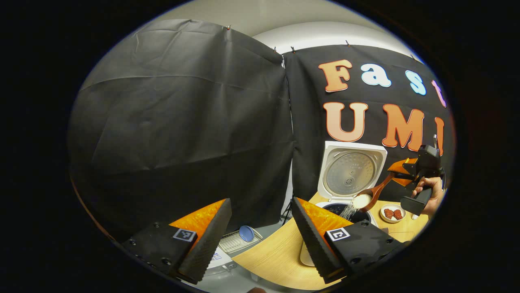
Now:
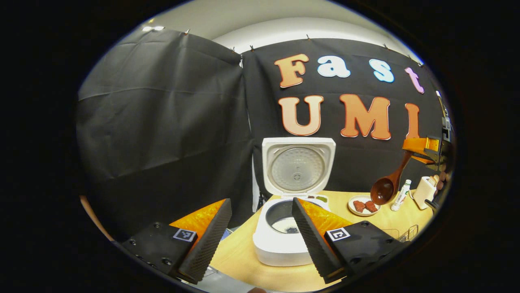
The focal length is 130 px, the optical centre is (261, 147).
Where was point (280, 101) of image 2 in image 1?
[325, 105]
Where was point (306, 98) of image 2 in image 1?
[351, 105]
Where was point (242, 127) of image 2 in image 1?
[286, 128]
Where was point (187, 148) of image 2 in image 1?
[234, 144]
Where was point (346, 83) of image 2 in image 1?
[388, 92]
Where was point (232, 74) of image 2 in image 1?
[276, 73]
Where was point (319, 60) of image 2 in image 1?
[362, 67]
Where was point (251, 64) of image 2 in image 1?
[293, 66]
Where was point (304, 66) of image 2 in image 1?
[348, 72]
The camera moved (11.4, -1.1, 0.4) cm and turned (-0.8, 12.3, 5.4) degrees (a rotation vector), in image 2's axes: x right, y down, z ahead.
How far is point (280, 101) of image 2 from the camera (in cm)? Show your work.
Same point in image 1: (325, 105)
Lens distortion: too large to triangulate
Depth ≈ 91.3 cm
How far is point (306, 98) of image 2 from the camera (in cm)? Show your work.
Same point in image 1: (351, 105)
Lens distortion: too large to triangulate
Depth ≈ 80.1 cm
